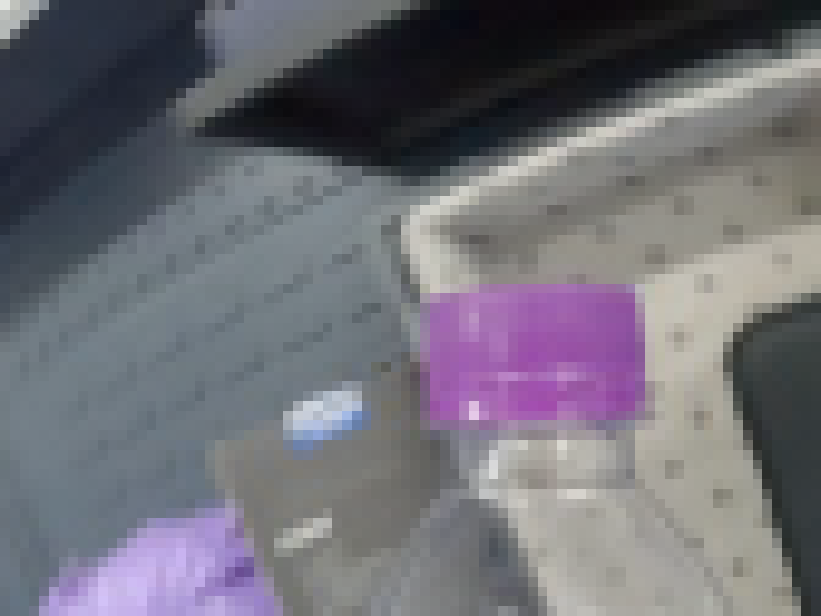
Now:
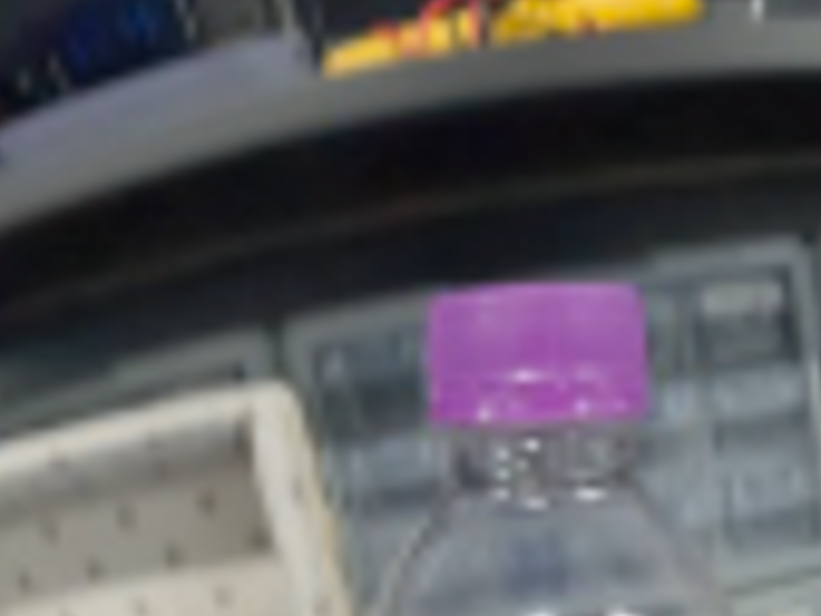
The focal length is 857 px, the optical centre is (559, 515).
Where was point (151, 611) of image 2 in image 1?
[716, 283]
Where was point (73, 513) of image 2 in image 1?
[624, 211]
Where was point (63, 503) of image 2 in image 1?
[614, 204]
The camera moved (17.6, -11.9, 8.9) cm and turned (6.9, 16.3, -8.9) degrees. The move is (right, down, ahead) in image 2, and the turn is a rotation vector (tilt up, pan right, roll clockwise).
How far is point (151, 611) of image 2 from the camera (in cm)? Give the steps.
Same point in image 1: (716, 283)
Lens distortion: too large to triangulate
Depth ≈ 40.3 cm
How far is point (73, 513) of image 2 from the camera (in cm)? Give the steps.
Same point in image 1: (624, 211)
Lens distortion: too large to triangulate
Depth ≈ 39.3 cm
